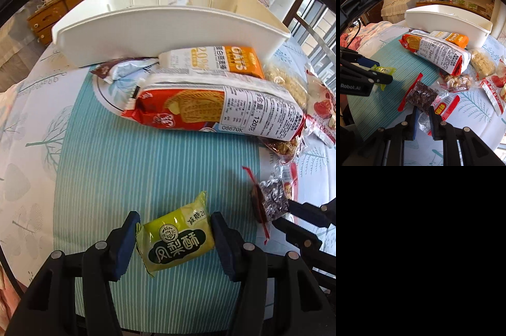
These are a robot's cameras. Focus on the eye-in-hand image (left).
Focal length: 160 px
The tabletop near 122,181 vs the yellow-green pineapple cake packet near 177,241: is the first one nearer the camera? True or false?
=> False
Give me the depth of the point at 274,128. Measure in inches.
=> That's 4.3 inches.
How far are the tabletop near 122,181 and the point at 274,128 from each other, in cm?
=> It's about 14.2 centimeters.
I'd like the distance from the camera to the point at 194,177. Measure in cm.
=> It's 14.1 centimeters away.
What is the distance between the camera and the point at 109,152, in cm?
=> Roughly 14.8 centimeters.
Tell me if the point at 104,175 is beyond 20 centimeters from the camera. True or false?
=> False
